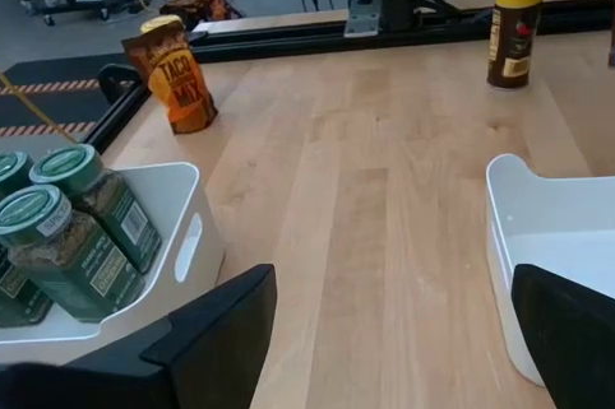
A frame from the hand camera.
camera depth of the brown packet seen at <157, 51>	448 mm
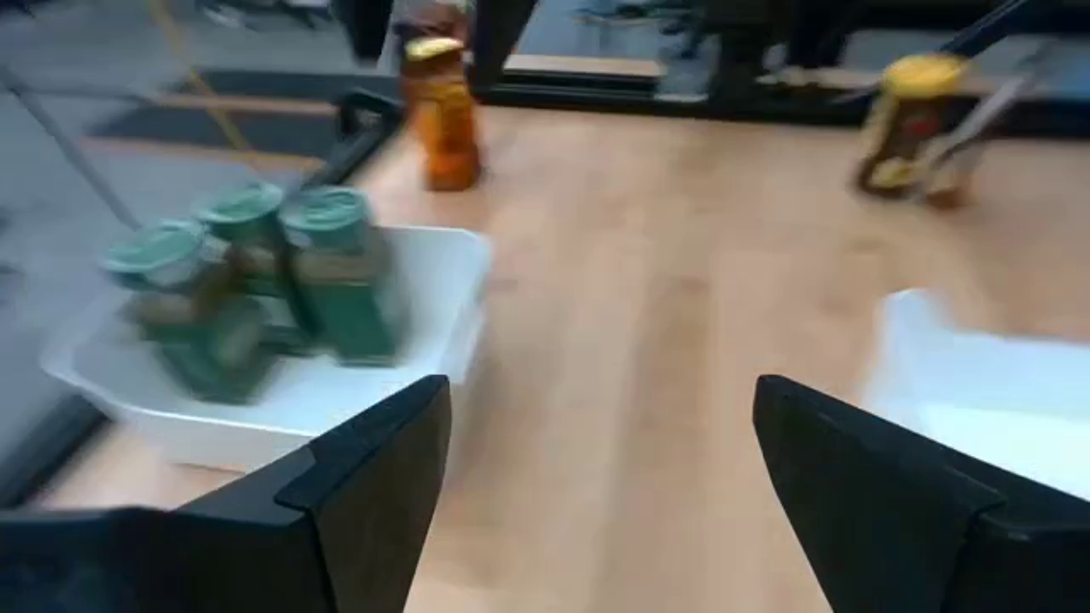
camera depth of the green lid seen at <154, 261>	271 mm
